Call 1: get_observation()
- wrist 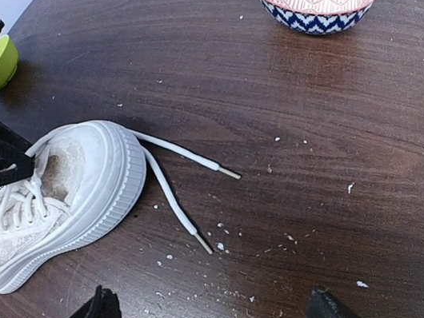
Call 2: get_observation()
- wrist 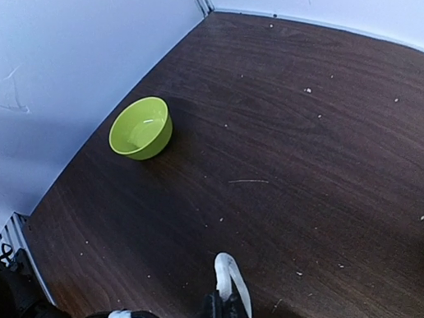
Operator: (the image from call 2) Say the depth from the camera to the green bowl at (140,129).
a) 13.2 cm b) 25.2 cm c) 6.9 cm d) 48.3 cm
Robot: d) 48.3 cm
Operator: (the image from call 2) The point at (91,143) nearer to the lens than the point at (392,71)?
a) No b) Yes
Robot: a) No
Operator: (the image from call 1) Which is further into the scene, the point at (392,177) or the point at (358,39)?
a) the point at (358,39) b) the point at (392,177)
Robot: a) the point at (358,39)
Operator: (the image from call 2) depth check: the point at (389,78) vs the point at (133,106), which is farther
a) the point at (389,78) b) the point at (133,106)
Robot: b) the point at (133,106)
